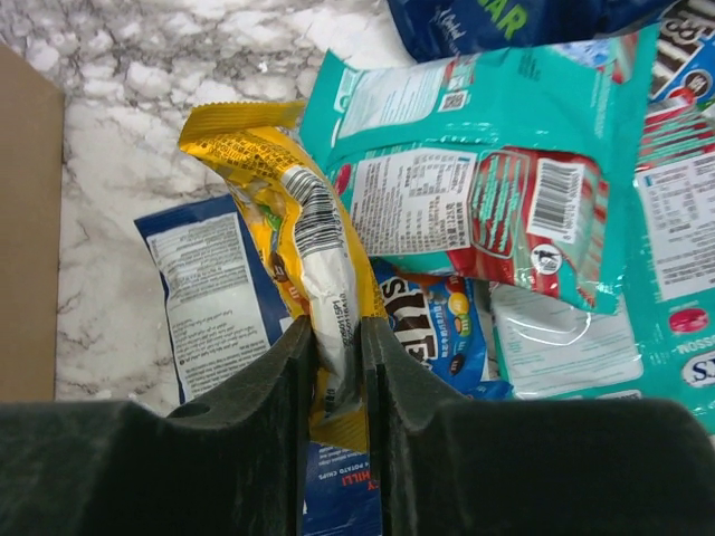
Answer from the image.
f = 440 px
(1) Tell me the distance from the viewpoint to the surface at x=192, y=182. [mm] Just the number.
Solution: 275
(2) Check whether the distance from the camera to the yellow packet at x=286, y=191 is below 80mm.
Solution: nope
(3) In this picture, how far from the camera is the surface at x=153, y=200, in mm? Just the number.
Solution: 275
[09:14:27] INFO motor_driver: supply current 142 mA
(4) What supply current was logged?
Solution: The logged supply current was 142 mA.
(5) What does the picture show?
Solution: It shows a black gripper at a yellow packet among several colourful snack packets on a marbled surface.
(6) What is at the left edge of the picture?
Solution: It is a plain brown, flat-sided object that looks like cardboard.
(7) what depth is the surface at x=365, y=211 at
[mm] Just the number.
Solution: 202
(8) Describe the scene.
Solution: A black two-fingered gripper is at a yellow snack packet, seen from above. Teal-and-red and dark blue packets lie around and beneath it on a white and grey marbled surface. A plain brown object stands along the left edge.
